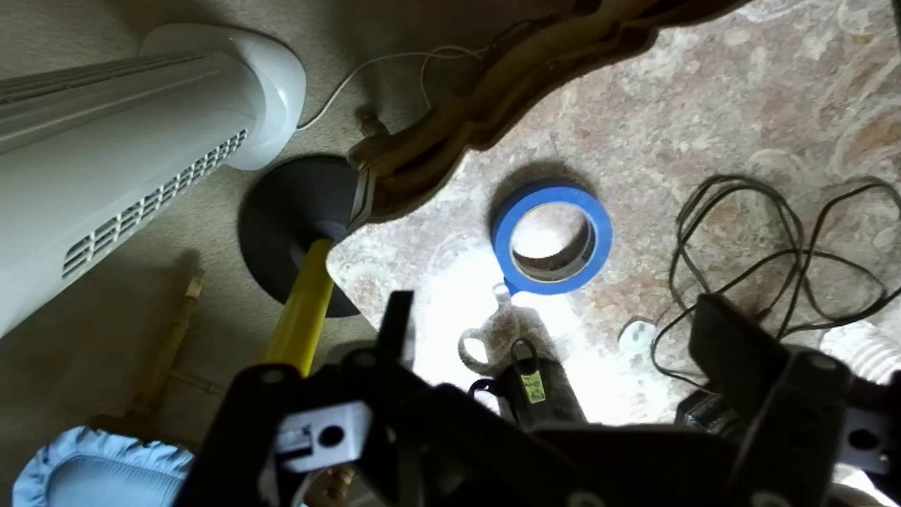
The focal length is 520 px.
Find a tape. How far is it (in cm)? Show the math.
Position in the image: (561, 279)
Edges: (495, 255), (608, 218)
Size in the image = √((608 − 495)² + (255 − 218)²) = 119 px
Physical size ≈ 10.6 cm
Distance from the camera = focal length × physical size ÷ size in the image = 520 × 10.6 ÷ 119 = 46.3 cm
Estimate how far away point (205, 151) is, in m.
0.679
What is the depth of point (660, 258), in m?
0.511
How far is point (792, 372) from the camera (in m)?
0.111
